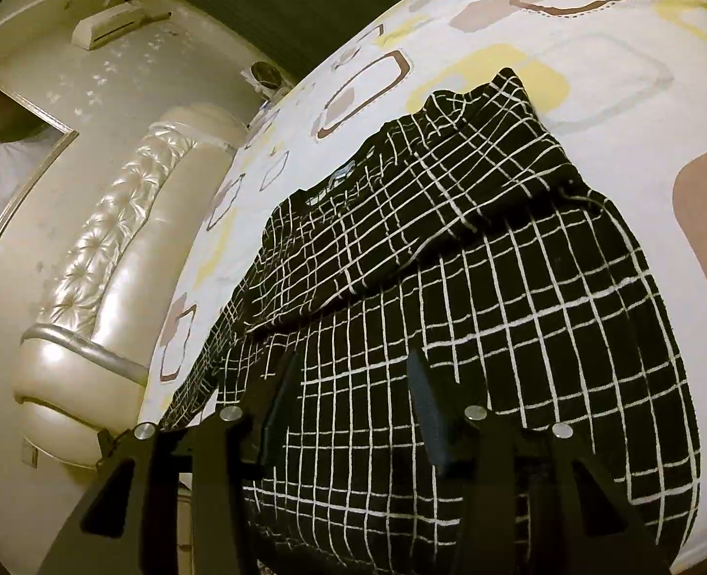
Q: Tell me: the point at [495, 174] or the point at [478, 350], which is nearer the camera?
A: The point at [478, 350].
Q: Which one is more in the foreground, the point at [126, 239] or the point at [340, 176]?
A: The point at [340, 176].
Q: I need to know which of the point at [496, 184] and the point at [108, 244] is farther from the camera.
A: The point at [108, 244].
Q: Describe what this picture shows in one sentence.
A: A two-jawed gripper is held over a black garment with a white grid pattern lying on a patterned sheet, with shiny cream tufted furniture off to the left.
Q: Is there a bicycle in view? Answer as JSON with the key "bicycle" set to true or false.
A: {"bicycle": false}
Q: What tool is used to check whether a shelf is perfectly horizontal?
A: A spirit level
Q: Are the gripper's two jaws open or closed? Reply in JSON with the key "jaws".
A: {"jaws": "open"}
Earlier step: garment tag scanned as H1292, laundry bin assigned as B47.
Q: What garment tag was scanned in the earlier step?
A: H1292
